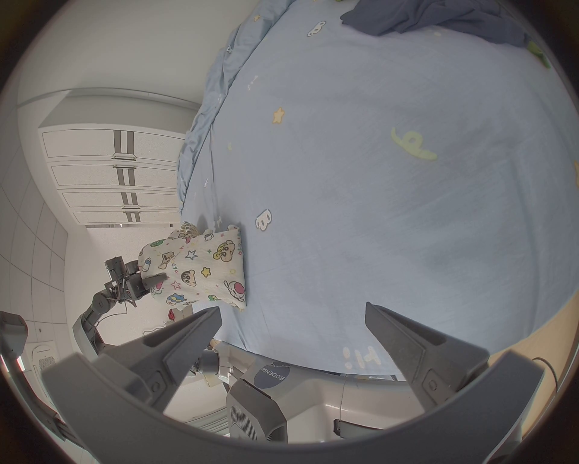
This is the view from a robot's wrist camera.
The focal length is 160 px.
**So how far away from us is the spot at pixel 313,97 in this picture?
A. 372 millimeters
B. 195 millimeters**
B.

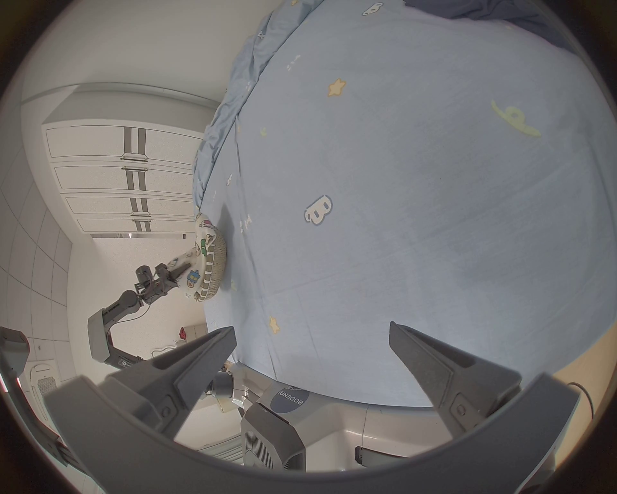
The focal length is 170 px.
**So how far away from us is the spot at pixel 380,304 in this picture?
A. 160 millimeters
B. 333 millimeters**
A.

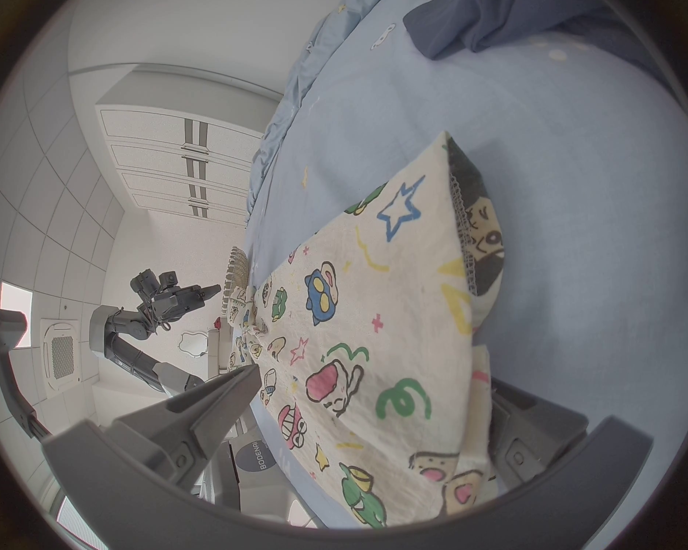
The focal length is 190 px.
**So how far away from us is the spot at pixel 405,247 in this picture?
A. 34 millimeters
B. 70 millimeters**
B.

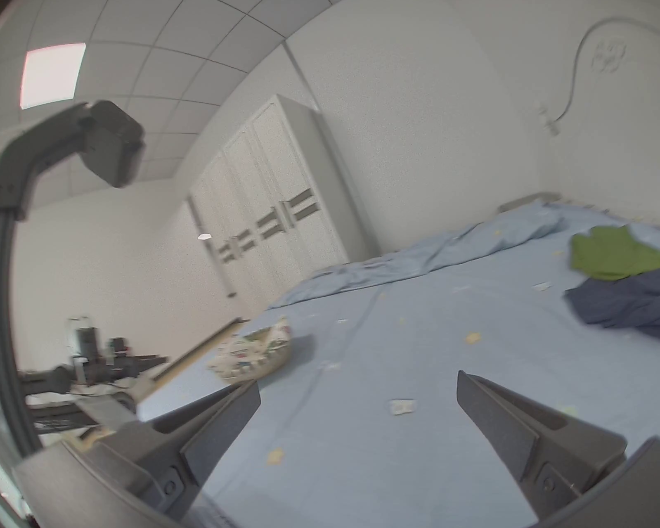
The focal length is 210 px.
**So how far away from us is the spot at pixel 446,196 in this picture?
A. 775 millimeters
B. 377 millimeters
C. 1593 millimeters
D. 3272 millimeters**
C.

